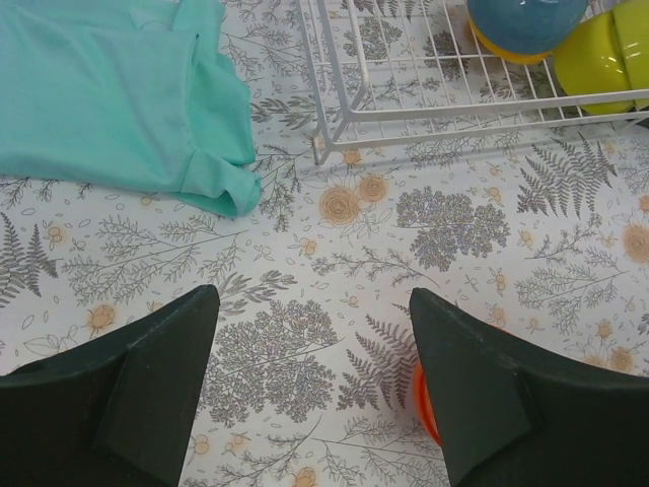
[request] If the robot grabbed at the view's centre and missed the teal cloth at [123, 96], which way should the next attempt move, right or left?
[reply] Left
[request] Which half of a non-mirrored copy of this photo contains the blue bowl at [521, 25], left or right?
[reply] Right
